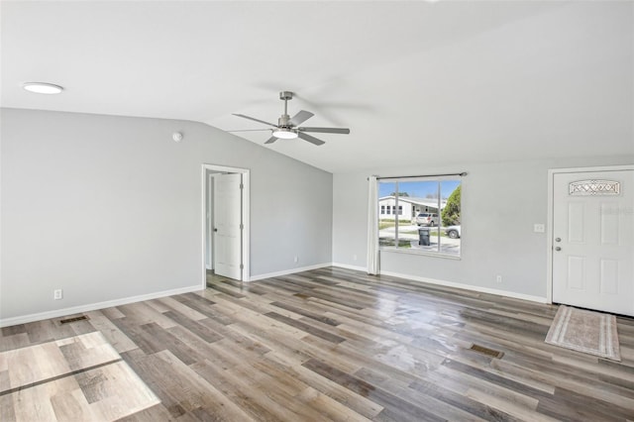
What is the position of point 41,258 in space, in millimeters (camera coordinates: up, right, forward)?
(-605, -3546, 4324)

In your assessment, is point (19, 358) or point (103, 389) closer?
point (103, 389)

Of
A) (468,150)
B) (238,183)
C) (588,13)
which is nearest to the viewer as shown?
(588,13)

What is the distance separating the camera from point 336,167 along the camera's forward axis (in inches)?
301

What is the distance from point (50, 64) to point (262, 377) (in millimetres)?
3296

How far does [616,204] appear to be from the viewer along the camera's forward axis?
474 cm

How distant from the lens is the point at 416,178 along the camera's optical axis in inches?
262

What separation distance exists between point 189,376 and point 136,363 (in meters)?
0.65

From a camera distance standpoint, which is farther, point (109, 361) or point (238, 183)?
point (238, 183)

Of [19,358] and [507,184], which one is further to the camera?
[507,184]

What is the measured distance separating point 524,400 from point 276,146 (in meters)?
5.46

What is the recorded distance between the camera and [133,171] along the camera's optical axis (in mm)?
5039

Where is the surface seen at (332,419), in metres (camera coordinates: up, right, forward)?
(-1.49, 0.11, 2.40)

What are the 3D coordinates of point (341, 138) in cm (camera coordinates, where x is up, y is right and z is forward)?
(124, 41, 575)

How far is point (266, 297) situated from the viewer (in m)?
5.47

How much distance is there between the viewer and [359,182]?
7.67 meters

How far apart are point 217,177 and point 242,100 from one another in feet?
10.1

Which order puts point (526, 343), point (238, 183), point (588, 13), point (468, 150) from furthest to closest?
point (238, 183), point (468, 150), point (526, 343), point (588, 13)

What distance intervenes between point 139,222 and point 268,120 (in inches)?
99.1

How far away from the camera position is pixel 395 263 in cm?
705

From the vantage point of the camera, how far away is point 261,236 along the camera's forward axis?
674 centimetres

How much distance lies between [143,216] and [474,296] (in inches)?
214

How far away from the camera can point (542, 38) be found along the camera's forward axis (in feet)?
8.71
